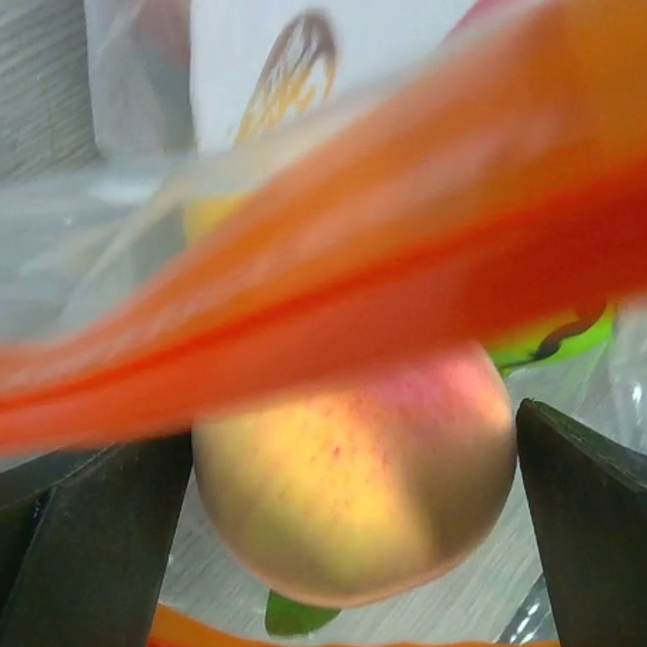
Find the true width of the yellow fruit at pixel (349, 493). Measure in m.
approximately 0.045 m
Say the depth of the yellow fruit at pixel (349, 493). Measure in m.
approximately 0.114 m
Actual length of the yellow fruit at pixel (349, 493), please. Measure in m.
approximately 0.069 m
